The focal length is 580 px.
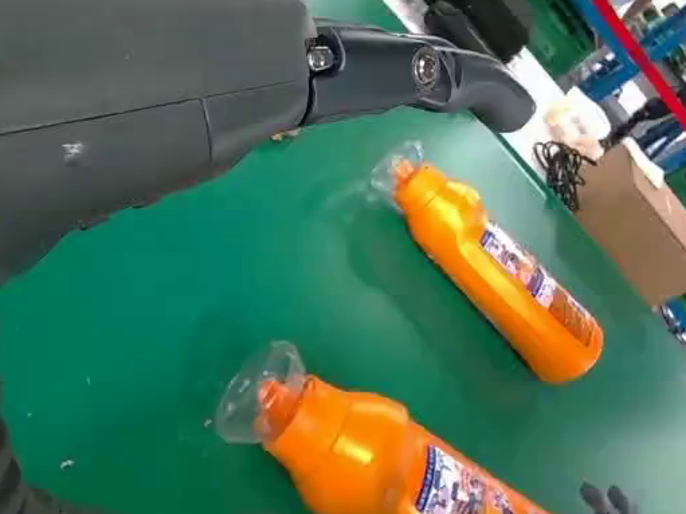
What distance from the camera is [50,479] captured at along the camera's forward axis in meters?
0.262

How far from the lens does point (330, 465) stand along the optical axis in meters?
0.301

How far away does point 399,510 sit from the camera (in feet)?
1.005

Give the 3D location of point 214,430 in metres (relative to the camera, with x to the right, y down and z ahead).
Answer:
(-0.070, 0.095, 0.324)

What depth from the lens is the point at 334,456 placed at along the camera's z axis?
0.302 m

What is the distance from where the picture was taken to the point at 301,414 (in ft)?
1.006

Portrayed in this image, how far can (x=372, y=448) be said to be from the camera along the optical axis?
305 millimetres

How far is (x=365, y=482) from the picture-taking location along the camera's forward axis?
300mm

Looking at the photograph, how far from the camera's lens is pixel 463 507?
32.7cm

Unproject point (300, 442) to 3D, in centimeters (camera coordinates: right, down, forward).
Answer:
(-2.2, 9.6, 30.3)

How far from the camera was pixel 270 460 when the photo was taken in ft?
1.104
